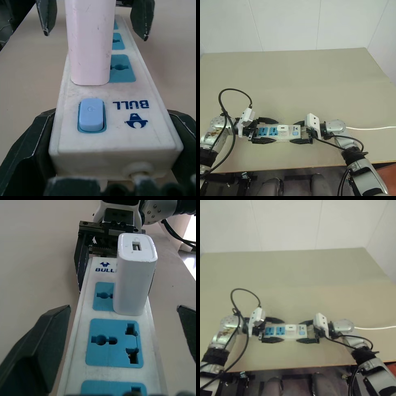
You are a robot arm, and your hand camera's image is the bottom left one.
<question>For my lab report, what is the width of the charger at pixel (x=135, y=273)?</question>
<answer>Roughly 2.0 centimetres.</answer>
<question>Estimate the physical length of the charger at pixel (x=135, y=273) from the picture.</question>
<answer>I'd guess 5.2 centimetres.</answer>
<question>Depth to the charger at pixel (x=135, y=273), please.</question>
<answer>About 8.7 centimetres.</answer>
